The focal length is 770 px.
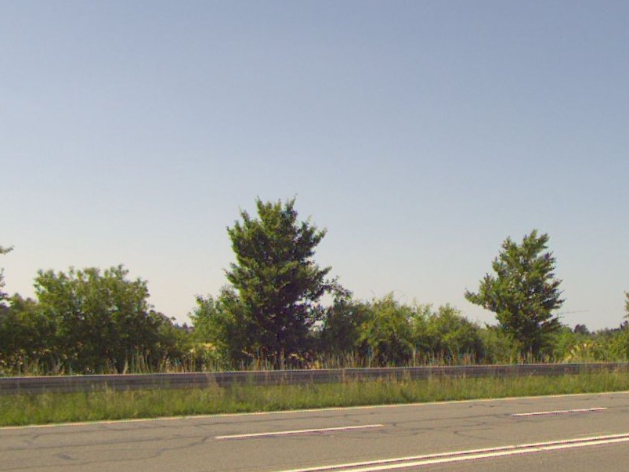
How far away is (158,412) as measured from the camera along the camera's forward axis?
556 inches

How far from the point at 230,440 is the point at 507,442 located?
3.51m

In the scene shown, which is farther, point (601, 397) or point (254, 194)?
point (254, 194)

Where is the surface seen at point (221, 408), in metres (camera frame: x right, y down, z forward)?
(-1.81, 3.21, 14.78)

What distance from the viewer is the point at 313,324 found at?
23.6m

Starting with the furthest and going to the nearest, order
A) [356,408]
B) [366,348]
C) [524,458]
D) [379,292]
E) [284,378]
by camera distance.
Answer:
1. [379,292]
2. [366,348]
3. [284,378]
4. [356,408]
5. [524,458]

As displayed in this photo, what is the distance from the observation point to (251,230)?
22.6 m

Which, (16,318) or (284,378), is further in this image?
(16,318)

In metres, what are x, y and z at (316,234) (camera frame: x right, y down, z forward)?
(0.07, -0.04, 23.56)

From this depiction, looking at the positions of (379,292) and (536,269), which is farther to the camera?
(536,269)

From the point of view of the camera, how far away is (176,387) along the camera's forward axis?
15325 millimetres

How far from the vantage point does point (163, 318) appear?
21.7m

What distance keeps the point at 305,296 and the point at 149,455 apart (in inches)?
597

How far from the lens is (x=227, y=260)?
23.8m

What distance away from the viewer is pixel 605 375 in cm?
2202

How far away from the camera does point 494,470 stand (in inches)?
293

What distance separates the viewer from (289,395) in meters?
16.1

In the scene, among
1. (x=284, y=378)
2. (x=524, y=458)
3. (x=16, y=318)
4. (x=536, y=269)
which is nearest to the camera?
(x=524, y=458)

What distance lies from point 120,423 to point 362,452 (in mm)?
5341

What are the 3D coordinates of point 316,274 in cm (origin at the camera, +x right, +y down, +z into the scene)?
(6, 120, 2467)

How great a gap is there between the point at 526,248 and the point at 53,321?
17468 mm

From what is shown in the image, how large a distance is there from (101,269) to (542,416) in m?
12.6

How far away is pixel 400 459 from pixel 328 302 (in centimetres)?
1584
